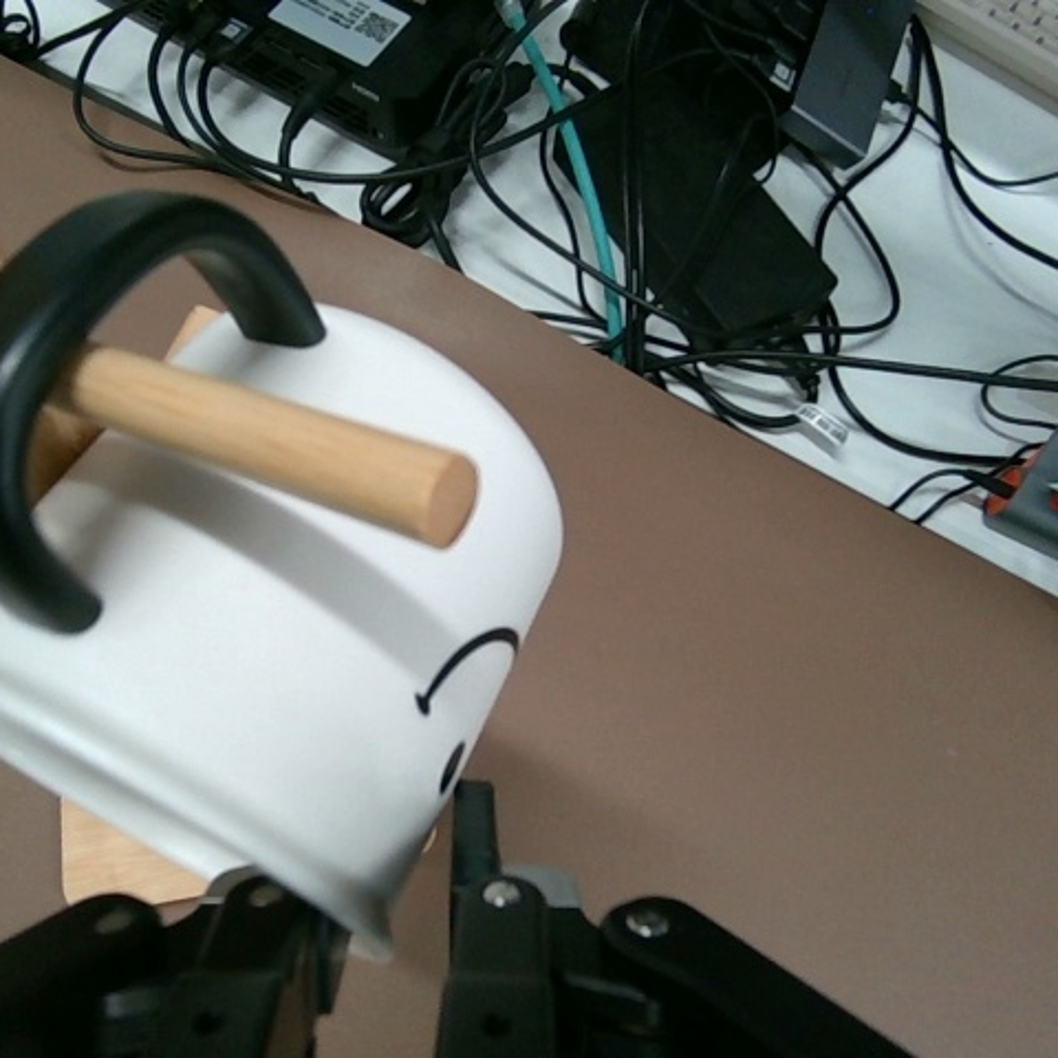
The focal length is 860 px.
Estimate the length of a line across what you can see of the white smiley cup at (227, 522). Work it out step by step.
Physical span ≈ 9.6 cm
Edges: (89, 806), (331, 309)
Span in pixels = √((331 - 89)² + (806 - 309)²) = 553 px
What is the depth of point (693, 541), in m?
0.447
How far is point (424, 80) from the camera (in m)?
0.499
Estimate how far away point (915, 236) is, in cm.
54.8
